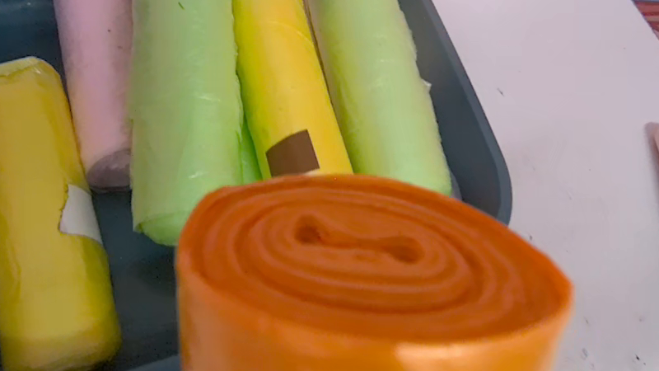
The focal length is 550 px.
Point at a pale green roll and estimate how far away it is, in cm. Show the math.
Position in the image: (187, 111)
Endpoints: (130, 81), (236, 78)
Size in the image = √((236 − 130)² + (81 − 78)²) = 106 px
Physical size ≈ 5.0 cm
Depth = focal length × physical size / size in the image = 550 × 5.0 / 106 = 25.9 cm
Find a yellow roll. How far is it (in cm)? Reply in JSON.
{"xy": [49, 279], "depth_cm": 24.4}
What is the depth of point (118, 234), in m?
0.30
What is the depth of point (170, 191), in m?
0.24
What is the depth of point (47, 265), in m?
0.25
